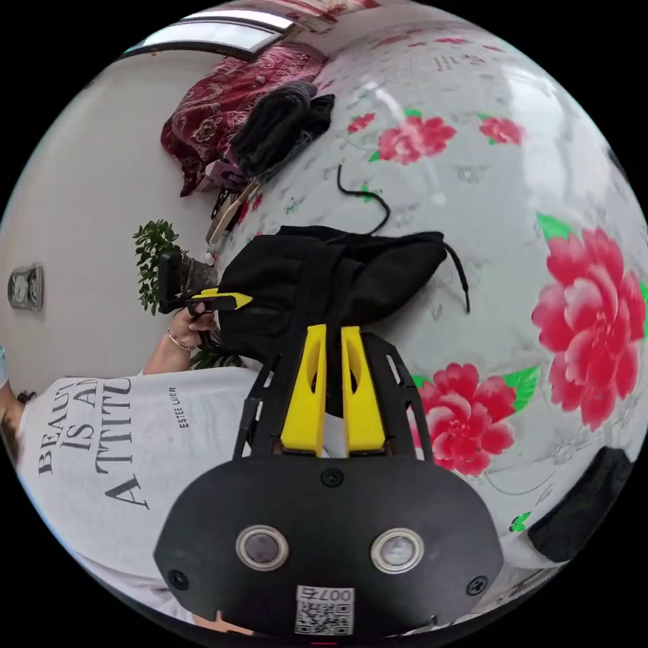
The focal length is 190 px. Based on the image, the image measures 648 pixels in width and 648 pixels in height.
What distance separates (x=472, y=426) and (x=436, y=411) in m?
0.05

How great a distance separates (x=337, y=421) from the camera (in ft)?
0.99

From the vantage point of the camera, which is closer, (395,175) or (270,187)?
(395,175)

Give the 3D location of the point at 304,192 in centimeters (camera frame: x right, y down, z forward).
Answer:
(-5.5, -37.3, 42.9)

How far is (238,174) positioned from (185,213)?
54.2 cm

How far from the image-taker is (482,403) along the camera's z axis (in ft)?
0.54

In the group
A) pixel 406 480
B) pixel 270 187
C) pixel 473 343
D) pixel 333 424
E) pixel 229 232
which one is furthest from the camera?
pixel 229 232

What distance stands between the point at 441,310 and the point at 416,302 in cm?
3.6

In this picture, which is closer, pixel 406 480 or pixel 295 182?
pixel 406 480

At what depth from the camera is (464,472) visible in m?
0.16

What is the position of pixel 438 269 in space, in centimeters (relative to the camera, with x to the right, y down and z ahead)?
(14.5, -7.8, 21.0)

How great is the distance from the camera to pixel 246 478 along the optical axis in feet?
0.14

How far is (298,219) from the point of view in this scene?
43.5 cm

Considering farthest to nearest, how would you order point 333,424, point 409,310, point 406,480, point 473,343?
point 333,424 → point 409,310 → point 473,343 → point 406,480

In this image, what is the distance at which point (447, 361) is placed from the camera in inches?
7.87

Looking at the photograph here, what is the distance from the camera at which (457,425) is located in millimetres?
180

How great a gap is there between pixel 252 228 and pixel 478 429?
34.03 inches

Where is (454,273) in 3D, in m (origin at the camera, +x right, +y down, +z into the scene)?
(0.159, -0.070, 0.195)

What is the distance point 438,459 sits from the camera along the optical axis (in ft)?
0.61

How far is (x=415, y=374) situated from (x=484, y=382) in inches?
3.49

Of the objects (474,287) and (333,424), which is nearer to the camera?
(474,287)

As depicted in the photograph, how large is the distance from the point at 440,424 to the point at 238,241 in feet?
3.12

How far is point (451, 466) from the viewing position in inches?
6.76
